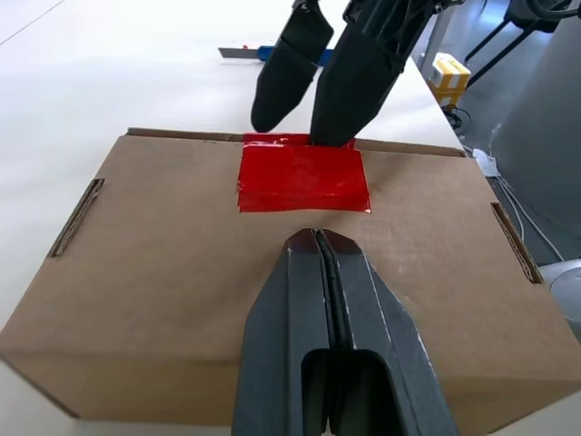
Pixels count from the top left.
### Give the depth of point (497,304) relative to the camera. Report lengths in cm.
9.7 centimeters

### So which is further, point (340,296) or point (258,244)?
point (258,244)

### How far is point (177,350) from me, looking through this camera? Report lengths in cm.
8.3 centimeters

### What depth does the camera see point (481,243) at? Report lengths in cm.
11.2 centimeters

